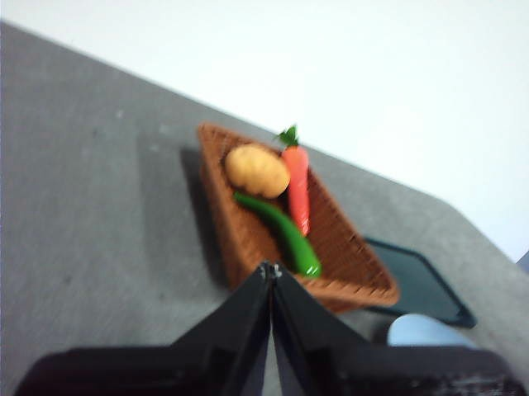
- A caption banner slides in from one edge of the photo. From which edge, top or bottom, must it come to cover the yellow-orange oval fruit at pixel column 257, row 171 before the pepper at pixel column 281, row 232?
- Top
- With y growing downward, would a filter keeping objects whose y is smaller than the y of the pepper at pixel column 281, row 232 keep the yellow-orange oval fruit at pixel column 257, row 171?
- Yes
